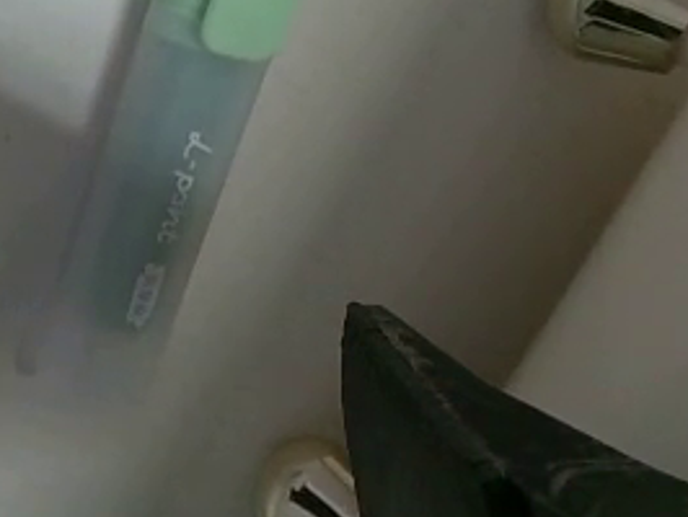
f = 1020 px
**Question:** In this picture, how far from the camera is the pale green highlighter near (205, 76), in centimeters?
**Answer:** 16.4

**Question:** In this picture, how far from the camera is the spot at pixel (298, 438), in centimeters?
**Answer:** 24.2

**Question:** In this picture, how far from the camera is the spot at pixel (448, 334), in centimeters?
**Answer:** 25.2

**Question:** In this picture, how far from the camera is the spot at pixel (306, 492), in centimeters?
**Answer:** 23.2

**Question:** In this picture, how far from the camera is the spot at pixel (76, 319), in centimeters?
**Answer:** 18.9

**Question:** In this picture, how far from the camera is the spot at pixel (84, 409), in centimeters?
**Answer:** 20.3

